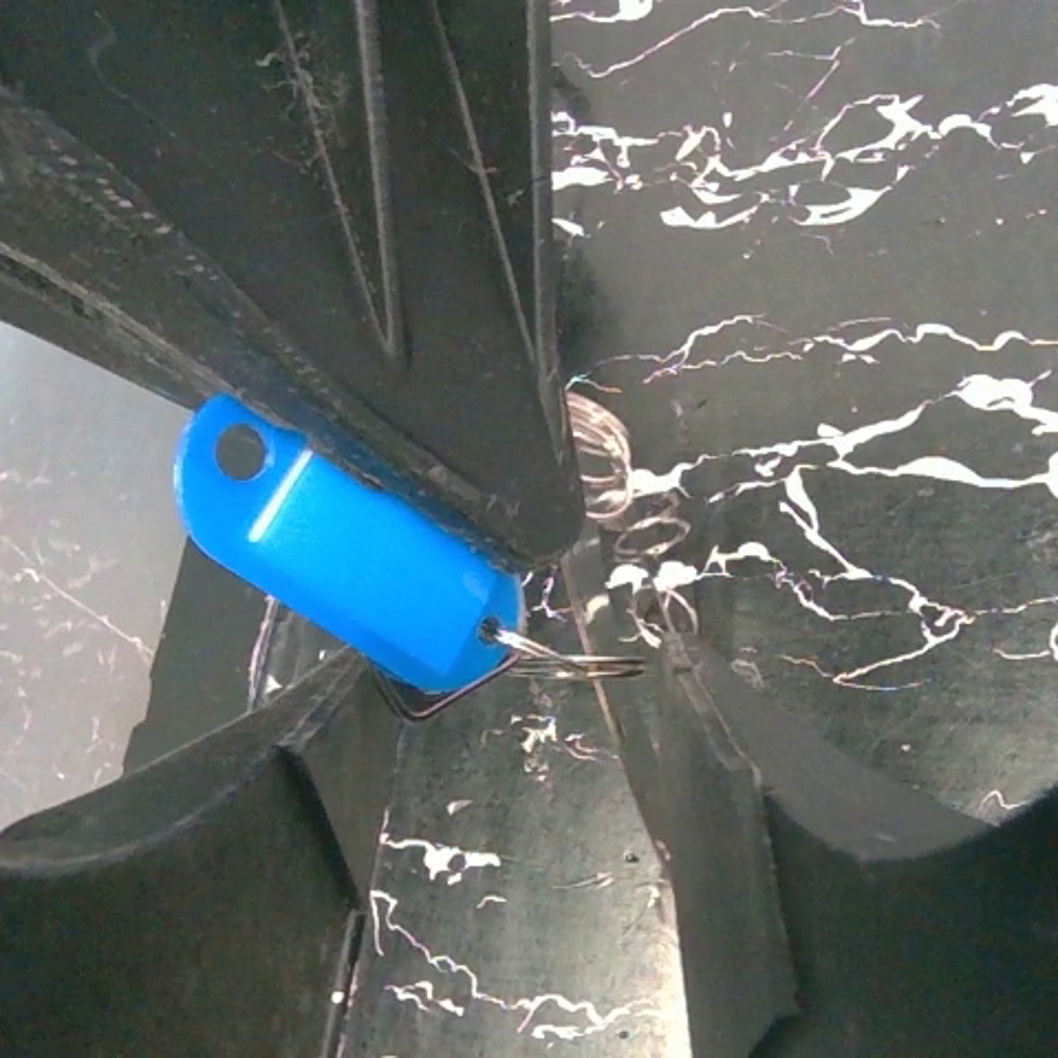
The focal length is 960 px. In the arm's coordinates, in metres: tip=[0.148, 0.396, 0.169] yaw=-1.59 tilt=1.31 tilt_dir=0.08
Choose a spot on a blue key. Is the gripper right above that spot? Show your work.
Blue key: at (314, 538)
Where the gripper would land: (522, 651)
Gap right in the picture ~ -0.002 m
Gap up in the picture ~ -0.001 m
Picture right, in the arm's axes = (cos(yaw), sin(yaw)) = (cos(-1.59), sin(-1.59)) = (-0.019, -1.000)
Picture up, in the arm's axes = (-sin(yaw), cos(yaw)) = (1.000, -0.019)
Move = gap right * picture right + gap up * picture up = -0.002 * (-0.019, -1.000) + (-0.001) * (1.000, -0.019) = (-0.001, 0.002) m
Goal = tip + move = (0.148, 0.396) + (-0.001, 0.002) = (0.147, 0.398) m
Distance to move = sqrt((-0.001)**2 + 0.002**2) = 0.002 m
Lined up (within 0.02 m)? 0.002 < 0.02, so yes
